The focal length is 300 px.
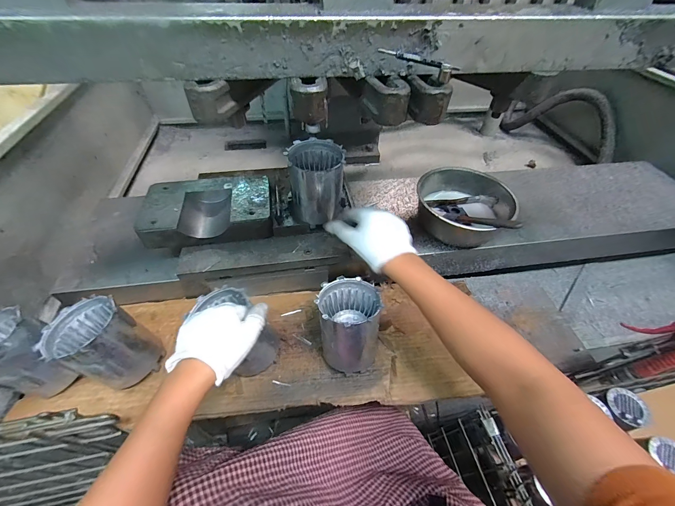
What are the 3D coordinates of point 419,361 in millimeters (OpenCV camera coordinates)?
(133, 175, 478)

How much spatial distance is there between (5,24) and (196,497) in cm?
43.4

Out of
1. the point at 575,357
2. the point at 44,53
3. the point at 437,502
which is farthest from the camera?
the point at 575,357

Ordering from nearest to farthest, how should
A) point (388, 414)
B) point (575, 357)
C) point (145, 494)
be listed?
1. point (145, 494)
2. point (575, 357)
3. point (388, 414)

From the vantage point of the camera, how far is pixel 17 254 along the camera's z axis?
50.7 centimetres

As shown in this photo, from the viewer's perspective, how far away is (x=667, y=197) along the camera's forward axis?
2.269 ft

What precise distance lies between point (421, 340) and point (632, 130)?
3.140ft

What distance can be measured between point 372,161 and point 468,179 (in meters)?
0.42

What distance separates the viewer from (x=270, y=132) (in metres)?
1.08

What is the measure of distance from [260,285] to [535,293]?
1.738 feet

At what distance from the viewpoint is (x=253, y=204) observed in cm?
52.2

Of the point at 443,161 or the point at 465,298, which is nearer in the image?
the point at 465,298

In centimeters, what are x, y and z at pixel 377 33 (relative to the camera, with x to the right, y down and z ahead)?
(3.1, -16.9, 22.8)

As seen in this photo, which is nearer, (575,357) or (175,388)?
(175,388)

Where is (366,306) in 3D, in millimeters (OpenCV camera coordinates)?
(46, 85, 472)

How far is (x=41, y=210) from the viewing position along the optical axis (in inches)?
21.92

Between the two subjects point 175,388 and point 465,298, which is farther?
point 465,298

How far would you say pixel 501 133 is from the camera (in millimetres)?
1167

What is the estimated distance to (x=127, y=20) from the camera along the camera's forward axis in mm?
201

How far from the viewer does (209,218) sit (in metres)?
0.51

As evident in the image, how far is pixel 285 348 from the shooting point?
495 mm

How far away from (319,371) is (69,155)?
2.296 ft

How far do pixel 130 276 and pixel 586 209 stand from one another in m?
0.95
